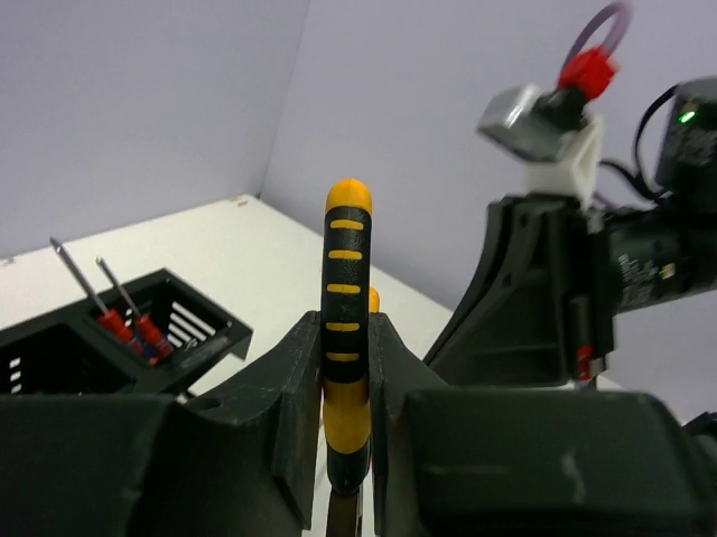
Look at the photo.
Operator: Does the surface at [84, 132] lie beyond 30 centimetres of the camera? Write 1 for yes and 0 for no.
Robot: 1
Operator: What depth does the camera see the surface at [30, 68] at? (in centimeters) Number only.
Robot: 43.8
Operator: Could you estimate how far the surface at [310, 278] is from the camera? (in centimeters) Number only.
Robot: 72.3
Operator: distance from camera to the surface at [287, 204]? (in centimeters) Number only.
Robot: 89.6
Operator: So how far is the surface at [458, 339] from the surface at [644, 445]? (in centimeters) Number only.
Robot: 21.3
Operator: How far away from the viewer does the surface at [644, 445] sit? (in centimeters) Number only.
Robot: 3.2
Operator: Along the viewing direction, how far away is the surface at [458, 339]? (in centimeters) Number only.
Robot: 24.0
